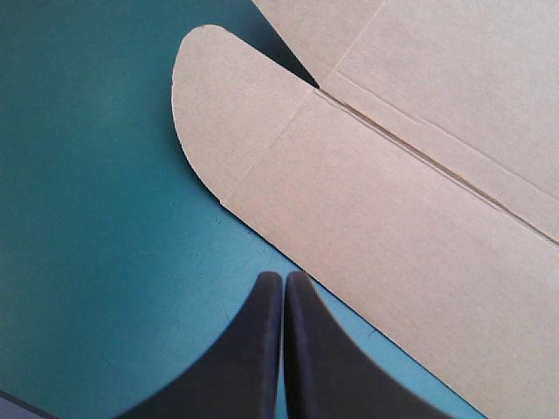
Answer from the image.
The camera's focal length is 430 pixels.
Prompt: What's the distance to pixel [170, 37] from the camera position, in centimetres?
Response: Approx. 33.3cm

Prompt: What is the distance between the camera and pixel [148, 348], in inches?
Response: Approx. 9.2in

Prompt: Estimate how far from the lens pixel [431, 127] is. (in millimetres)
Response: Approx. 281mm

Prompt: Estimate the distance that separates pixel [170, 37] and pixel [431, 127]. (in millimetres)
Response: Approx. 203mm

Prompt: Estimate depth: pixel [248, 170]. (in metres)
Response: Approx. 0.272m

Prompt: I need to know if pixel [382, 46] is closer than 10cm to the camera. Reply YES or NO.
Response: NO

